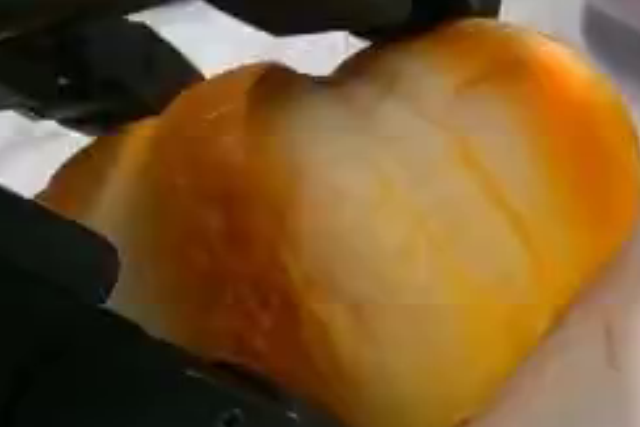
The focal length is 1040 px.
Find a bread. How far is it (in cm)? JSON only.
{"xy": [376, 231], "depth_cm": 12.4}
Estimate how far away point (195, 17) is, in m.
0.374
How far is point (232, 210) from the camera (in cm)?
12.3
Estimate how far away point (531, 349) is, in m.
0.142
